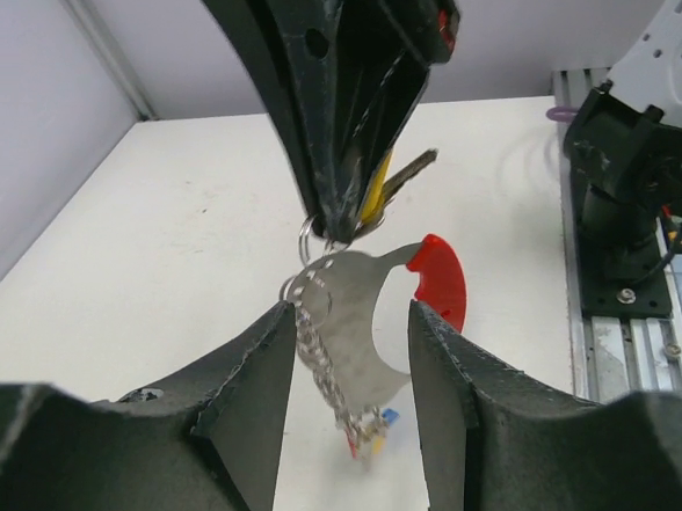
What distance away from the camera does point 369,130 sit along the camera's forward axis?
7.08 inches

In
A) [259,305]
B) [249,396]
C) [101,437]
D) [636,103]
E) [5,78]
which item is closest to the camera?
[101,437]

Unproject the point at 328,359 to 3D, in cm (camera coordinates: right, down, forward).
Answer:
(-0.5, 4.7, 20.6)

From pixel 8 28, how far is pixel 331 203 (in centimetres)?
73.1

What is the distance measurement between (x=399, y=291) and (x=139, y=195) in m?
0.43

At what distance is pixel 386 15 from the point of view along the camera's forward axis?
0.15 meters

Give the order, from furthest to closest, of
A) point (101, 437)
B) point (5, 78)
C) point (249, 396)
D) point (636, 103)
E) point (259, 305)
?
point (5, 78), point (259, 305), point (636, 103), point (249, 396), point (101, 437)

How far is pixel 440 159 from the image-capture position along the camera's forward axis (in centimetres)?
56.8

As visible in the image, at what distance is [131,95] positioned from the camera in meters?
0.84

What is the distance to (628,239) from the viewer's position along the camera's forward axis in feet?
1.31

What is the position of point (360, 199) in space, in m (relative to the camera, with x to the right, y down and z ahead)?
(0.008, -0.023, 0.185)

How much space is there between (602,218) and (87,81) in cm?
79.7

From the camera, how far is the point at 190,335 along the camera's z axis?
0.48 m

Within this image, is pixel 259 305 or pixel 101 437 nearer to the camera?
pixel 101 437

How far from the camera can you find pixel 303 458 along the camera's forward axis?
1.222ft

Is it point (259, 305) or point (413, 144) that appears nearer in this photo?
point (259, 305)

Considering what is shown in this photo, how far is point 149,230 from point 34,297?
16.2 centimetres

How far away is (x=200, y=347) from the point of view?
0.47 meters

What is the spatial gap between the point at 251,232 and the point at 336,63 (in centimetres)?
43.6

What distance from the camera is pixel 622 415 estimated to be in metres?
0.04

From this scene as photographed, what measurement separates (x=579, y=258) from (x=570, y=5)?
36.3cm

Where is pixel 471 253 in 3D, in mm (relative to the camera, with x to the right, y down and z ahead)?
(134, -2, 464)

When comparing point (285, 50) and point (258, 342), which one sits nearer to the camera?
point (258, 342)
